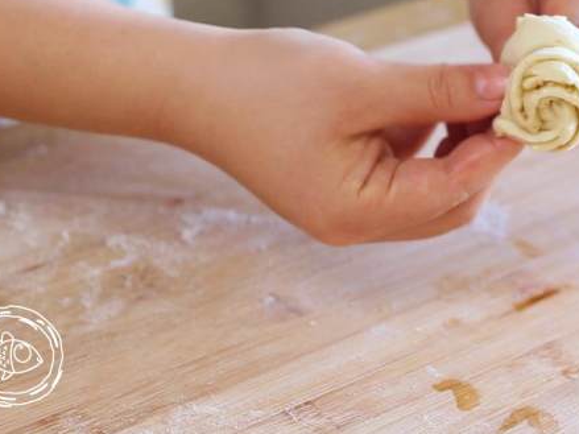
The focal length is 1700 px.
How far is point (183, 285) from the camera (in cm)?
81.2
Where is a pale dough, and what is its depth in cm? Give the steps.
Position in the image: (549, 85)
Endpoints: (548, 149), (550, 16)
Size in the image = √((550 − 548)² + (149 − 16)²) = 133 px
Physical size ≈ 6.0 cm
Depth = focal length × physical size ÷ size in the image = 1700 × 6.0 ÷ 133 = 76.7 cm
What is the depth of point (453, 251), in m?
0.84
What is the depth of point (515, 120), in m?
0.77
